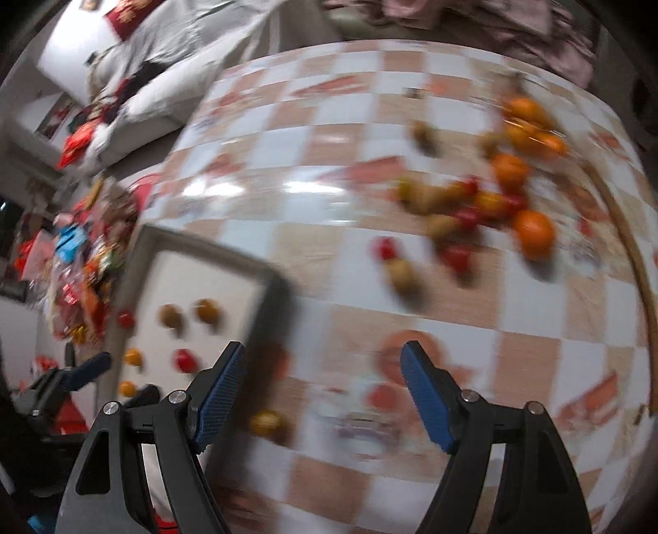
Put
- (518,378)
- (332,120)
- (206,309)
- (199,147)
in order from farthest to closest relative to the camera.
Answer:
(199,147) > (332,120) > (206,309) > (518,378)

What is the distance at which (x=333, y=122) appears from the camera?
24.1 cm

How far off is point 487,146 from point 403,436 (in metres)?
0.25

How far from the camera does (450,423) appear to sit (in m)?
0.06

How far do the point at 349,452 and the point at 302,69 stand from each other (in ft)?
1.60

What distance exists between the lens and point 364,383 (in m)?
0.17

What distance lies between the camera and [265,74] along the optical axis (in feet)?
1.05

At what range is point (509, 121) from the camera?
15.9 centimetres

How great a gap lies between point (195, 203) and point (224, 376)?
0.26 metres

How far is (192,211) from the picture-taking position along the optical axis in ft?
0.88

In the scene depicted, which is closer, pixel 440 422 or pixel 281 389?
pixel 440 422

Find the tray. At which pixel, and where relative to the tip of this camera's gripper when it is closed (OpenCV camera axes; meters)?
(185, 279), offset (-0.147, -0.037, 0.111)

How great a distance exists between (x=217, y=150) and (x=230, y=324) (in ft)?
0.77

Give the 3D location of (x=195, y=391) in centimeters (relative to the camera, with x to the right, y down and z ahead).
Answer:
(-4.6, 4.0, 7.6)

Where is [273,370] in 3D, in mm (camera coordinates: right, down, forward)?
(-40, 72, 192)

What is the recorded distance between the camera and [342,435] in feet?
0.54

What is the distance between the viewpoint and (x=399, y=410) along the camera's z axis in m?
0.16

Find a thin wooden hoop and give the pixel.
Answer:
(633, 255)
